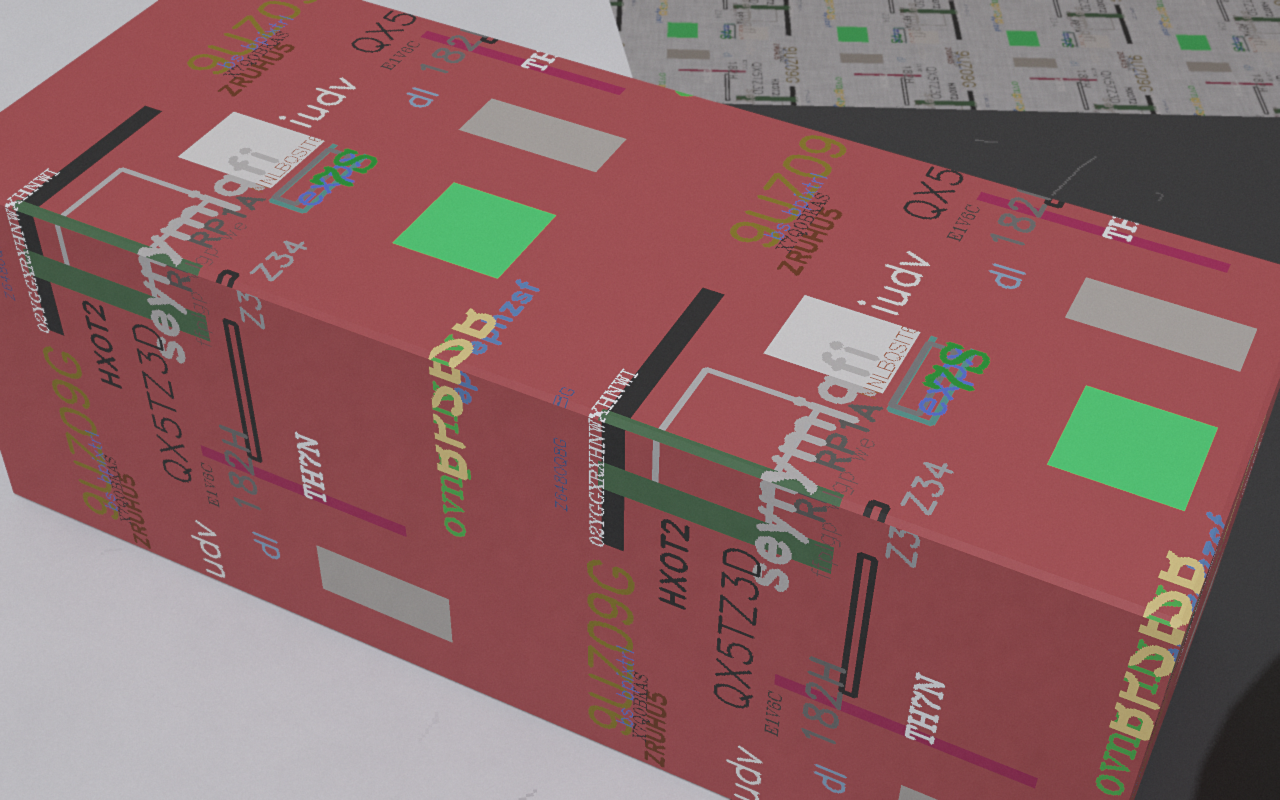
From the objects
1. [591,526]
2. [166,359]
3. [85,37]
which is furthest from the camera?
[85,37]

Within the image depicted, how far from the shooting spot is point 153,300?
26.0 cm

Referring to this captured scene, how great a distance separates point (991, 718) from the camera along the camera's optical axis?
0.756 feet

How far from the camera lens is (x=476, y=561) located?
262 mm

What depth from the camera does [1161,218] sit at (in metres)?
0.384

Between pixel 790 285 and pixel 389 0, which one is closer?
pixel 790 285

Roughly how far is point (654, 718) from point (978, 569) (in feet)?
0.224

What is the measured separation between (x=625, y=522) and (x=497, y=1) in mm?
234

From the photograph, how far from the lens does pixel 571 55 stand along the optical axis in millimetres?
424

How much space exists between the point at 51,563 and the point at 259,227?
0.267 ft

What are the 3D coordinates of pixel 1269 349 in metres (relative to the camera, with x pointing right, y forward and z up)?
(0.084, 0.242, 0.007)

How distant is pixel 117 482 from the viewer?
295mm

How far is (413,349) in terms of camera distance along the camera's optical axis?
0.786 ft

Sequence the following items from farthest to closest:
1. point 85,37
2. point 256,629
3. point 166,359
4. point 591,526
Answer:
point 85,37 → point 256,629 → point 166,359 → point 591,526

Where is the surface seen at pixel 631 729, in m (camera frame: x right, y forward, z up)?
(-0.001, 0.270, -0.049)

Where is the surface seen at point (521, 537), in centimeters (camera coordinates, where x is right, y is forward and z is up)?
(-1.7, 25.3, -1.9)

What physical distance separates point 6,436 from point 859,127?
20.0 centimetres

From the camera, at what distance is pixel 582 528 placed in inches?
9.67

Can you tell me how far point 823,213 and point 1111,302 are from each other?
0.043m

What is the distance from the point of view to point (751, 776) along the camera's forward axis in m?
0.263

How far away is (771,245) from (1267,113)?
1.882 meters

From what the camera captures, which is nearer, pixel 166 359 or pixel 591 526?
pixel 591 526
